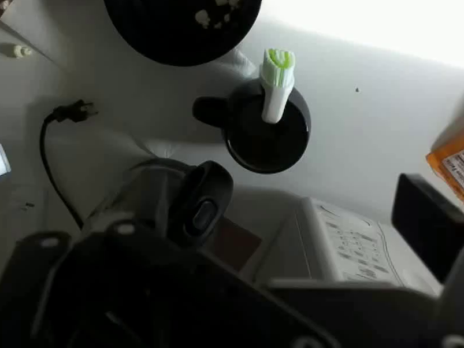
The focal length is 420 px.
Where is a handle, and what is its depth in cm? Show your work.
Pixel: (210, 106)
Edges: (192, 109), (226, 113)
Size in pixels = √((226 - 192)² + (113 - 109)²) = 34 px
Real size ≈ 4.0 cm
Depth = focal length × real size / size in pixels = 420 × 4.0 / 34 = 49.4 cm
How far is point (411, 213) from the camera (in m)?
0.15
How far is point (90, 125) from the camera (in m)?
0.58
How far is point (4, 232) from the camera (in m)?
0.65
